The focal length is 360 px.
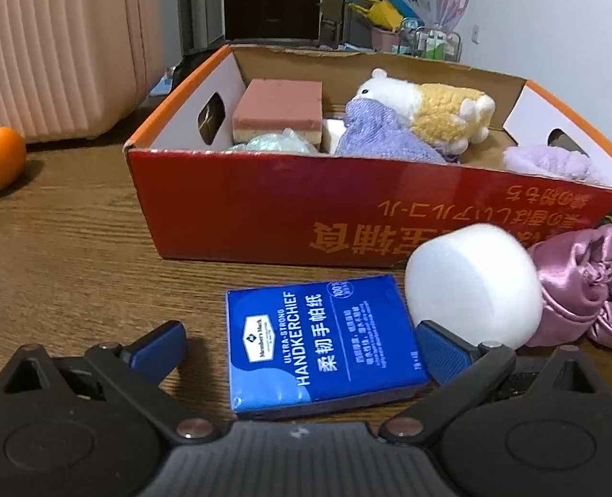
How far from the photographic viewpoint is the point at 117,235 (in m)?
0.207

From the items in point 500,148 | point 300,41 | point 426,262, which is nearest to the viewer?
point 426,262

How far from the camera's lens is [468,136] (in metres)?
0.277

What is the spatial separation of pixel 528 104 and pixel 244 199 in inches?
13.10

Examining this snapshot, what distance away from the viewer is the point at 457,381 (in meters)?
0.077

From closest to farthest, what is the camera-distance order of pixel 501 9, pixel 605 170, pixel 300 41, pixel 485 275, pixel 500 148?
pixel 485 275 → pixel 605 170 → pixel 500 148 → pixel 501 9 → pixel 300 41

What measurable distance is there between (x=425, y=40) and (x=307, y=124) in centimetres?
161.9

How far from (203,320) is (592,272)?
19.1 cm

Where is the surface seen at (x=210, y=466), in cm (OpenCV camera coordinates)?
(-1.5, 3.6, 5.0)

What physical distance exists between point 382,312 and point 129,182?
21.5 centimetres

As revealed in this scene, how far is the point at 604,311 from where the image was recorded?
141 millimetres

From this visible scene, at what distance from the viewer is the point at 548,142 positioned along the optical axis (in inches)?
11.03

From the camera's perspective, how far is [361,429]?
6.1 centimetres

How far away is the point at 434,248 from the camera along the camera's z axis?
133 mm

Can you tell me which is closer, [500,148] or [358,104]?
[358,104]

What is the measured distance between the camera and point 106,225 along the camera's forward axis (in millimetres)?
215

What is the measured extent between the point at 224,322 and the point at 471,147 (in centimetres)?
28.4

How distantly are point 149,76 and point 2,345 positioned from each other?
0.980 ft

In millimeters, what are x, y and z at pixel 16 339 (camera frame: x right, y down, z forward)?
(-157, 52, 144)

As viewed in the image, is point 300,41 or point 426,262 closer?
point 426,262

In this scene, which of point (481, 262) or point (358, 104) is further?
point (358, 104)

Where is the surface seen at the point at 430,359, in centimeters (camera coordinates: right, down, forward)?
(4.6, 4.1, 12.2)

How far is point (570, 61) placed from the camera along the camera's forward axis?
726 millimetres
